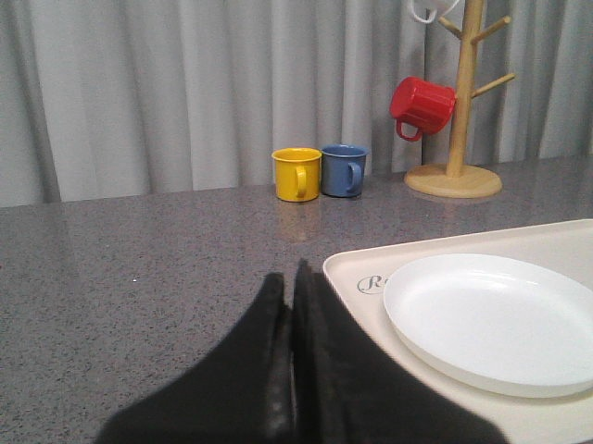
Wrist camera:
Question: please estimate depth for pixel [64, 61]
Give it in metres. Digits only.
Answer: 0.644

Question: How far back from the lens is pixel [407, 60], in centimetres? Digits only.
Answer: 77.2

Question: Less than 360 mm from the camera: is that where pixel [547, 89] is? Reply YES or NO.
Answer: NO

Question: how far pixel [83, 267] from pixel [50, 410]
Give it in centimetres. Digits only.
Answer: 21.8

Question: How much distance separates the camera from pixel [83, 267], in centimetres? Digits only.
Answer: 51.3

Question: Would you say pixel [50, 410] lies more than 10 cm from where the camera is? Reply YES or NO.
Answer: YES

